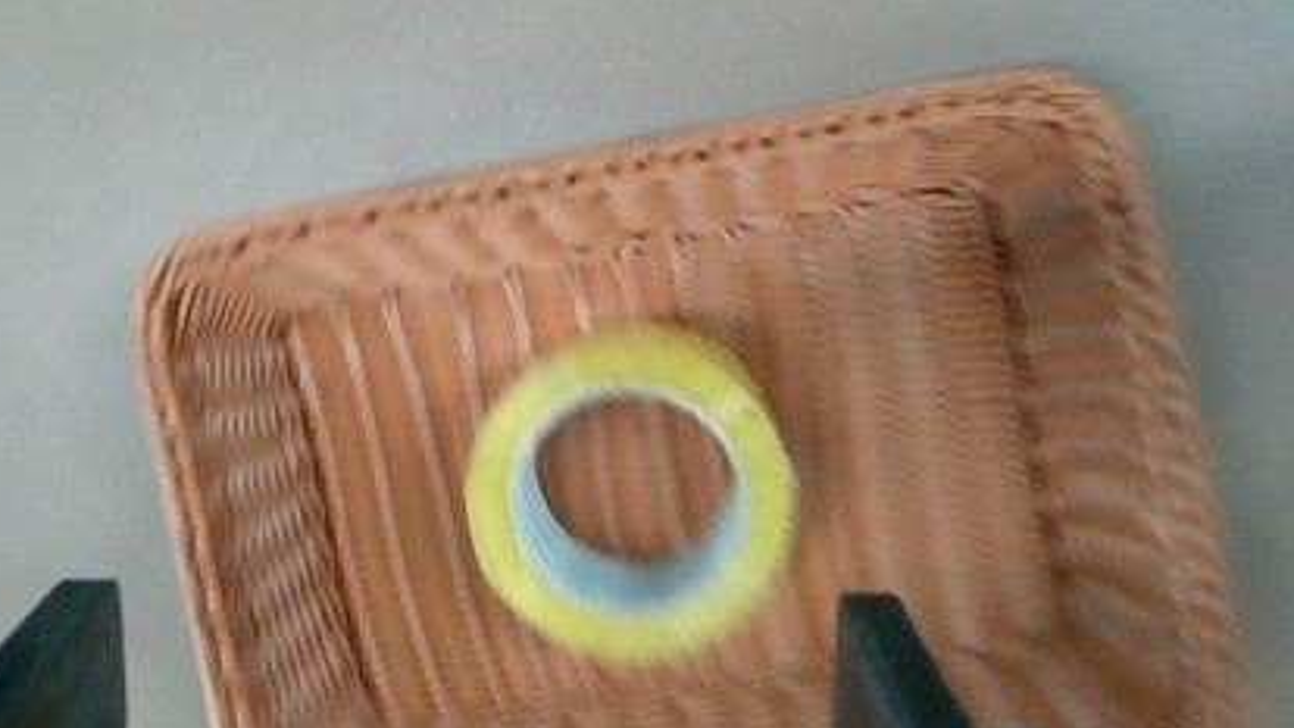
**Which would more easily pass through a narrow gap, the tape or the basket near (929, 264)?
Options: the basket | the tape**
the tape

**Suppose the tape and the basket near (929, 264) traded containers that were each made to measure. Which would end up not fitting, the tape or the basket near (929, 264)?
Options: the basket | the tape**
the basket

